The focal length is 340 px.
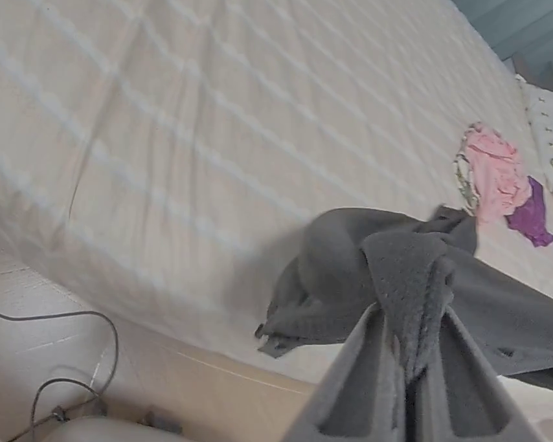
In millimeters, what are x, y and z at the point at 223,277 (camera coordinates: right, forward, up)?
(-58, 387, -61)

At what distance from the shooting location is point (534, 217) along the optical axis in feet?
2.452

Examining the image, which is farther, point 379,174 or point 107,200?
point 379,174

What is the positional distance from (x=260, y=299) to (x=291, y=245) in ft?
0.250

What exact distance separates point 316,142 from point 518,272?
647 mm

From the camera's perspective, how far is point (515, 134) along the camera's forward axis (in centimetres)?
100.0

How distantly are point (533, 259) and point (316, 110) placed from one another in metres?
0.778

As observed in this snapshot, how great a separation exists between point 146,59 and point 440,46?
34.82 inches

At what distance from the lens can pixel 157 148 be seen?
1.240 feet

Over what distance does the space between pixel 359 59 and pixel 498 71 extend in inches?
39.53

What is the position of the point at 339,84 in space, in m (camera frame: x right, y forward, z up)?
(0.102, 0.557, 0.238)

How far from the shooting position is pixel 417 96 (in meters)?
0.694

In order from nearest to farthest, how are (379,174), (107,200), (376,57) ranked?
(107,200)
(379,174)
(376,57)

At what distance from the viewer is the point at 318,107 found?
0.516m

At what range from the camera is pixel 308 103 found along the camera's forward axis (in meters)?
0.509

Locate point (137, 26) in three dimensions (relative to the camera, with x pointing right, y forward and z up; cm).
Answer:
(-18.9, 38.6, 22.4)

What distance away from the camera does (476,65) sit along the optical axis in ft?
3.296

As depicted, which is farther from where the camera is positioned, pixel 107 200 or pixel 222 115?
pixel 222 115

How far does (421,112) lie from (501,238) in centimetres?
38.7

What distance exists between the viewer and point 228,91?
1.440 ft

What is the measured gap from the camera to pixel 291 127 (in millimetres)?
479

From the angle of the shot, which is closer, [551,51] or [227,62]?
[227,62]

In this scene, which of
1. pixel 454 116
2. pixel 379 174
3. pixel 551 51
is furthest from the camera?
pixel 551 51
